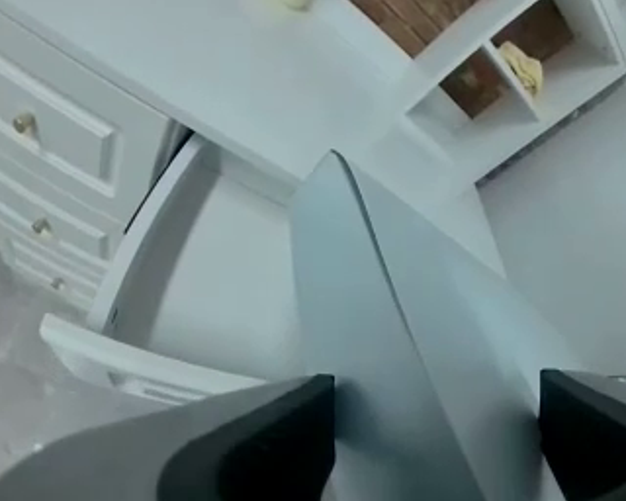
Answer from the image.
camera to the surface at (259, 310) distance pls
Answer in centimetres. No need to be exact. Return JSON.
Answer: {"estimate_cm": 34}
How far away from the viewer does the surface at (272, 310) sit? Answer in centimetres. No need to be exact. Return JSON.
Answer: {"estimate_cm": 34}
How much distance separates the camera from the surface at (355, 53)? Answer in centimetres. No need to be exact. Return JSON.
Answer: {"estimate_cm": 67}
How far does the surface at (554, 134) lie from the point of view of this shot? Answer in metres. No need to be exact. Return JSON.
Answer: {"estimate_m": 0.80}
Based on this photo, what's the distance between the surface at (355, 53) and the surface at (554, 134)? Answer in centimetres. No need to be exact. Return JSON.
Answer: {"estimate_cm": 81}
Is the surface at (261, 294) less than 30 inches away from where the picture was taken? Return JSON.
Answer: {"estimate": true}
